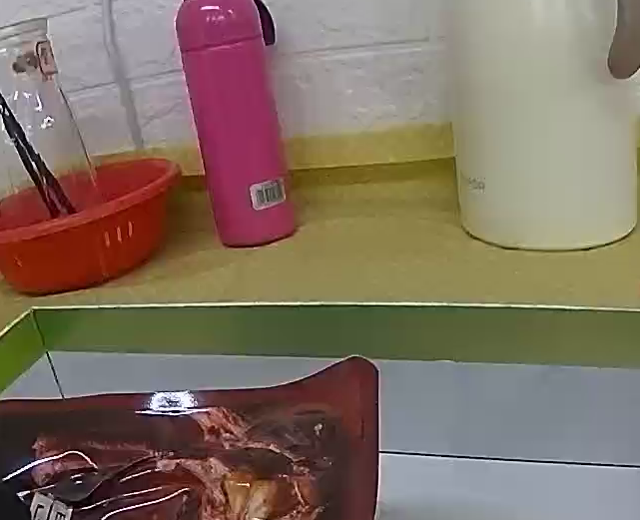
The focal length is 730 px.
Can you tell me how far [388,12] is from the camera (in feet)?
1.86

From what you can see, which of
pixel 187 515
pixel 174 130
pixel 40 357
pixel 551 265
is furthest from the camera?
pixel 174 130

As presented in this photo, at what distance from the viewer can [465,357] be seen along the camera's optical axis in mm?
264

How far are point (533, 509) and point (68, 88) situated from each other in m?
0.57

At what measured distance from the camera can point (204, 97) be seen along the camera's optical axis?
540 mm

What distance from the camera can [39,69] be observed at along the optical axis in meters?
0.53

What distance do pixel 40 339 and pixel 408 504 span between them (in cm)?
18.3

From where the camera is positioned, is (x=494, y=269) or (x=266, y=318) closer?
(x=266, y=318)

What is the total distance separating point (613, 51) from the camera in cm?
40.9

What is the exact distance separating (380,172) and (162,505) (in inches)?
18.35

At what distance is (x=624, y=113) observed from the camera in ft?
1.49

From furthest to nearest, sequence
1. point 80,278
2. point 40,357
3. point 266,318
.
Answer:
point 80,278
point 40,357
point 266,318

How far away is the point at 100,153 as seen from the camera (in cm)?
67.4

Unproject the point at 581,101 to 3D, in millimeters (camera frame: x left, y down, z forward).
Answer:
(-163, -105, 446)

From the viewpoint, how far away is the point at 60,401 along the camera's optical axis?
0.20 m

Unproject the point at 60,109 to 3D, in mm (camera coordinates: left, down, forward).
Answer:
(198, -122, 546)

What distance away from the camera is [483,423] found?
0.27 meters

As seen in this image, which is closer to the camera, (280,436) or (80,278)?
(280,436)

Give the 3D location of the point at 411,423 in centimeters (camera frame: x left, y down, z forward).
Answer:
(-3.6, 6.3, 28.2)

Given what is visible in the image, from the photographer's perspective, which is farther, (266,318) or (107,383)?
(107,383)

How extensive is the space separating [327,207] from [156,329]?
0.32 metres

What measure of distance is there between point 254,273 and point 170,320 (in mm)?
216

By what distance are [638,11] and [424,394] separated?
0.873ft
